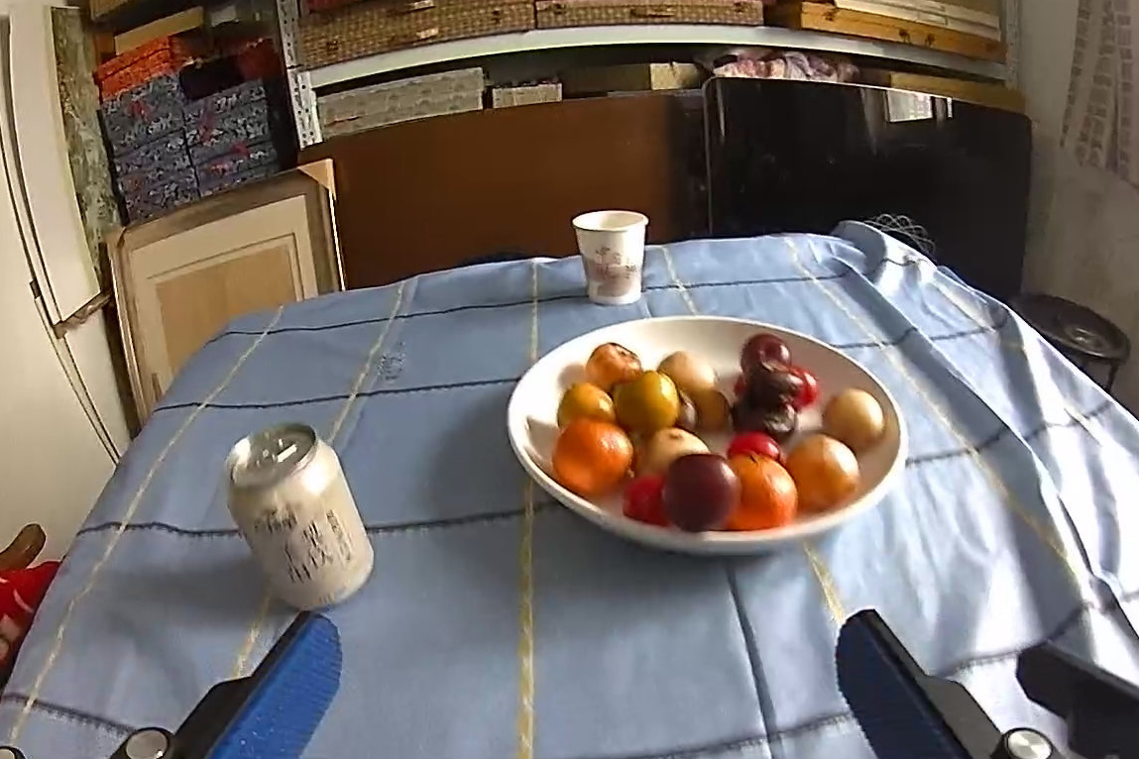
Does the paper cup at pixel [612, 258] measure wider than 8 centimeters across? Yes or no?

No

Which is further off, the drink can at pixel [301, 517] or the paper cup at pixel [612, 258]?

The paper cup

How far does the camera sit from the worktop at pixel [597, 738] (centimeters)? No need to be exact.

24 centimeters

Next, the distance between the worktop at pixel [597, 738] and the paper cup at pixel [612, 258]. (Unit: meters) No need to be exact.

0.45 meters

